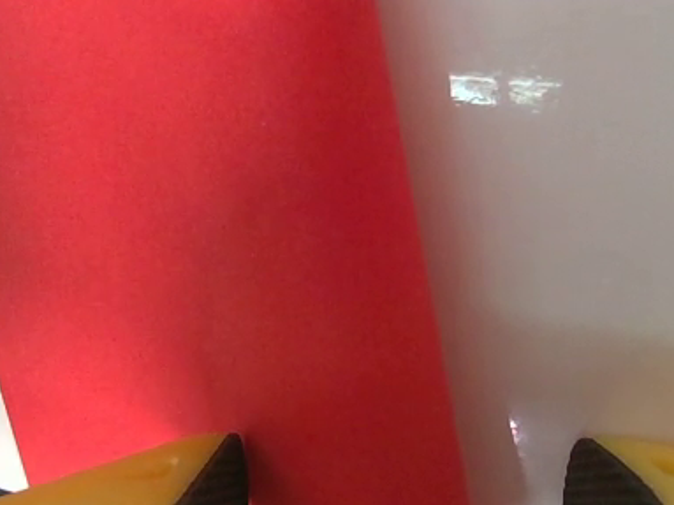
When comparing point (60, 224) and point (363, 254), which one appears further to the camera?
point (60, 224)

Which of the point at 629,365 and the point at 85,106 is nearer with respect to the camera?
the point at 629,365

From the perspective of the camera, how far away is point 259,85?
0.089 m

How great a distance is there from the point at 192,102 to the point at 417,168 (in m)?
0.032

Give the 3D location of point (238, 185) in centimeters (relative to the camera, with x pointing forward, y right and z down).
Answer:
(9.5, -1.3, -0.9)

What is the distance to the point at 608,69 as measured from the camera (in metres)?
0.074

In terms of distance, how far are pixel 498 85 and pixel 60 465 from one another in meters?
0.101

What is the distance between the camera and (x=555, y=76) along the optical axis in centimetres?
7.7

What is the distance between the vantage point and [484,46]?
0.261ft

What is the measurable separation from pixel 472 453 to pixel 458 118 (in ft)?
0.148

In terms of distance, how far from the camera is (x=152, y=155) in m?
0.100

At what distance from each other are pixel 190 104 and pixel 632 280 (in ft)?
0.201

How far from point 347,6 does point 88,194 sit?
0.051 m

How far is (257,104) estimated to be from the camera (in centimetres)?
9.0

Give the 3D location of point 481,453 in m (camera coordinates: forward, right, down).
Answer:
(0.094, 0.020, 0.027)

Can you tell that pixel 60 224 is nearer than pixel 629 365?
No

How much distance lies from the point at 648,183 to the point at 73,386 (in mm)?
97

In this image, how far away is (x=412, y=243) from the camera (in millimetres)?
87

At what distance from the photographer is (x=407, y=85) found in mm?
85

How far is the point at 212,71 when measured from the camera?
9.2 cm

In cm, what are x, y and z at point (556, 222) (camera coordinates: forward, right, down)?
(8.2, 2.6, -0.4)
